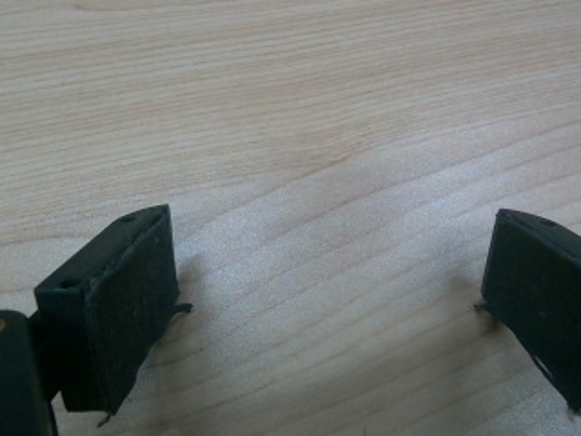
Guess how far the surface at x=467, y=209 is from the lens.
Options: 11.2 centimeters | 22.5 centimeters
11.2 centimeters

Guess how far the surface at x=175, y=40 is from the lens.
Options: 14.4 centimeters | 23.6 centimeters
14.4 centimeters

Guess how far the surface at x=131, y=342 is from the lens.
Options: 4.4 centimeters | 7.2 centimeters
7.2 centimeters

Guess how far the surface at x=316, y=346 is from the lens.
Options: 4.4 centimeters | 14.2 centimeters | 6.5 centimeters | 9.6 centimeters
9.6 centimeters

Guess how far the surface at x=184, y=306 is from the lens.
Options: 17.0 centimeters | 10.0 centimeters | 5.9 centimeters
10.0 centimeters

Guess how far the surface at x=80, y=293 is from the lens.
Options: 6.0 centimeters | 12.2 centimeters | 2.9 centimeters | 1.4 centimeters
6.0 centimeters

